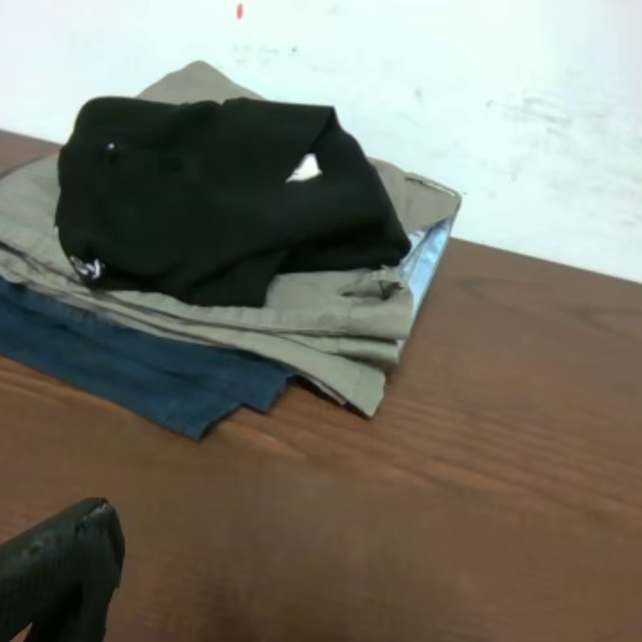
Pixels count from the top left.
Where does the black fabric at (189, 222) sit, left or right, with respect to the gripper?
A. left
B. right

A

How far is the white tag at (305, 172) from the end of the gripper fingers?
A. 35.4 cm
B. 50.5 cm

A

The pale beige garment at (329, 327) left of the gripper?
A. Yes
B. No

A

Robot, how far forward along the gripper's axis is the black fabric at (189, 222) from your fingertips?
A. 122.1 cm
B. 267.9 cm
C. 55.7 cm
D. 25.4 cm

D

What's the camera's distance to the pale beige garment?
A. 33.6 cm
B. 5.9 cm
C. 10.6 cm
D. 18.8 cm

A

